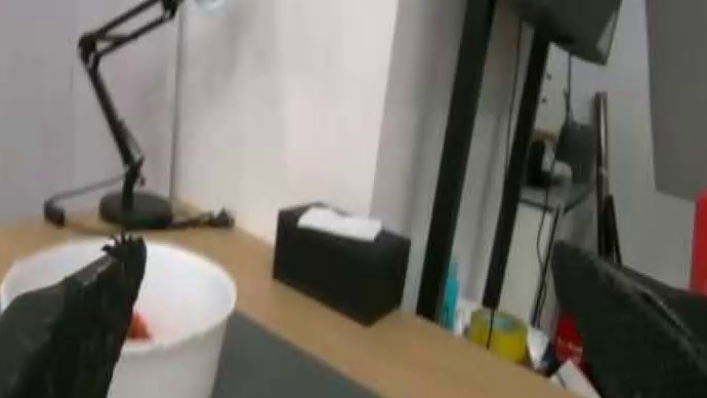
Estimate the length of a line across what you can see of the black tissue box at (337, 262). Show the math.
Actual span ≈ 22.9 cm
Opposite edges: (275, 238), (403, 288)
Apparent span = √((403 − 275)² + (288 − 238)²) = 137 px
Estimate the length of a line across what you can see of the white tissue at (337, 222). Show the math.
Actual span ≈ 13.2 cm
Opposite edges: (303, 215), (379, 232)
Apparent span = √((379 − 303)² + (232 − 215)²) = 78 px
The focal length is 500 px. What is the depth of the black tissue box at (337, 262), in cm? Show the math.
Distance from the camera = focal length × actual span ÷ apparent span = 500 × 22.9 ÷ 137 = 83.6 cm
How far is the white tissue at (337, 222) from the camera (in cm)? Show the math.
Distance from the camera = focal length × actual span ÷ apparent span = 500 × 13.2 ÷ 78 = 84.6 cm
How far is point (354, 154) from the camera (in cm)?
91.7
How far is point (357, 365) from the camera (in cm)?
68.5
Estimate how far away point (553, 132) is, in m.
2.241
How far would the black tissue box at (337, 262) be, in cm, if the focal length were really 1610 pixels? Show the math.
Distance from the camera = focal length × actual span ÷ apparent span = 1610 × 22.9 ÷ 137 = 269.1 cm
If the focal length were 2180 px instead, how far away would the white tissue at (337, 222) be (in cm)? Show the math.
Distance from the camera = focal length × actual span ÷ apparent span = 2180 × 13.2 ÷ 78 = 368.9 cm
